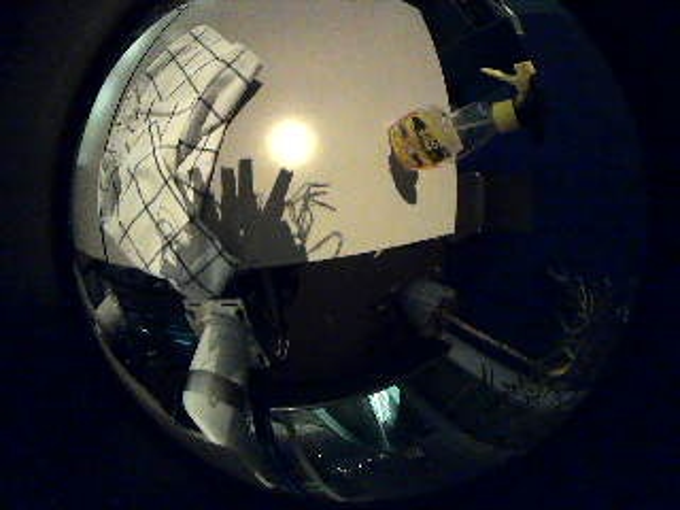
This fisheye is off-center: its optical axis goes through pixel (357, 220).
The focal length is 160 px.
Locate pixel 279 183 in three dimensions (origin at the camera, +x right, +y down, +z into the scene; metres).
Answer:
(-0.114, -0.040, 0.203)

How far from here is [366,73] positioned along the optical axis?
0.24 meters

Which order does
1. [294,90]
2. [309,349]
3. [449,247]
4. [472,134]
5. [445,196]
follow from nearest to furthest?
[472,134] → [294,90] → [445,196] → [309,349] → [449,247]

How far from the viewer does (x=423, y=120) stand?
0.647 feet

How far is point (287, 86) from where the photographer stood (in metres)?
0.19

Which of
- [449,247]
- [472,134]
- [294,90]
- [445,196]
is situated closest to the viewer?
[472,134]

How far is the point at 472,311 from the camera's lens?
4.787 ft

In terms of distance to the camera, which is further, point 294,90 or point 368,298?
point 368,298

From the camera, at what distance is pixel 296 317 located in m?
1.26

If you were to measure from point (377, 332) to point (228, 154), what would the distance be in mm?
2129

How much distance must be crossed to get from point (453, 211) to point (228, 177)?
0.44 m

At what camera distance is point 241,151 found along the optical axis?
0.578 ft

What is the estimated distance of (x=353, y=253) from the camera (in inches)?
10.11

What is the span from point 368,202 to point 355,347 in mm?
2057

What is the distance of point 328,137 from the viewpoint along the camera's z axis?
22.6 centimetres

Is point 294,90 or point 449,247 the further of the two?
point 449,247

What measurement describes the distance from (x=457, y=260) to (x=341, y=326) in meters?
1.53

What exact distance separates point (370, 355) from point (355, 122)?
6.858 ft

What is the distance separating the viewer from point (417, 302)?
4.656ft

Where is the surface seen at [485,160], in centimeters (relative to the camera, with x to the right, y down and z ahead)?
(95.7, -41.3, 103.6)

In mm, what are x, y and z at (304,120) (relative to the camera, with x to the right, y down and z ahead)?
(-85, -137, 209)

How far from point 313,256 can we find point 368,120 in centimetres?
23.7

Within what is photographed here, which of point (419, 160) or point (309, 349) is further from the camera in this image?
point (309, 349)
